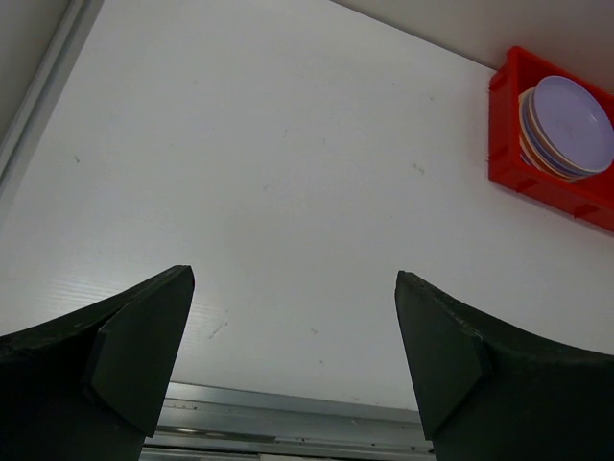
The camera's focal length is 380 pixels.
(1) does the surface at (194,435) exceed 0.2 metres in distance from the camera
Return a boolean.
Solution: True
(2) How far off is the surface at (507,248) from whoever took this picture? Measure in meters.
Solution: 0.658
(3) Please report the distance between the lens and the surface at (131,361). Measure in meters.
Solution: 0.101
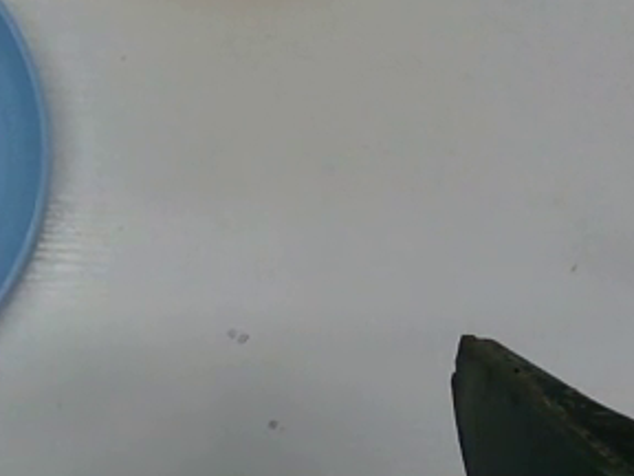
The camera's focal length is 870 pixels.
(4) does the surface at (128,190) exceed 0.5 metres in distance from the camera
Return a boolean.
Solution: False
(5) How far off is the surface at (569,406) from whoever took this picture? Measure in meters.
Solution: 0.108
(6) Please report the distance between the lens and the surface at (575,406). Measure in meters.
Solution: 0.108
